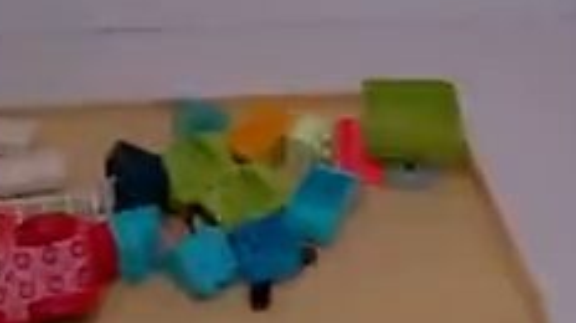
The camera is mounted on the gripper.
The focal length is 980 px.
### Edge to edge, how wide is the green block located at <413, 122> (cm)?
6.4

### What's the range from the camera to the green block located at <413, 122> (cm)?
64.6

